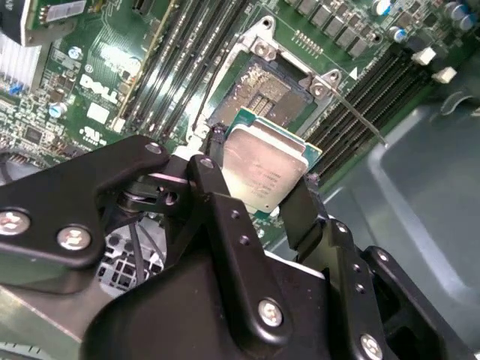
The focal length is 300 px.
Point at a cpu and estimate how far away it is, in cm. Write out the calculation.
Location: (264, 166)
Endpoints: (224, 145), (294, 185)
Size in pixels = sqrt((294 - 224)^2 + (185 - 145)^2) = 81 px
True size: about 4.1 cm
Distance = focal length * true size / size in pixels = 300 * 4.1 / 81 = 15.2 cm
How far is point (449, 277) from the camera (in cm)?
14.1
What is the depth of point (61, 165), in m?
0.079
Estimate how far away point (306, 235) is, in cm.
13.0
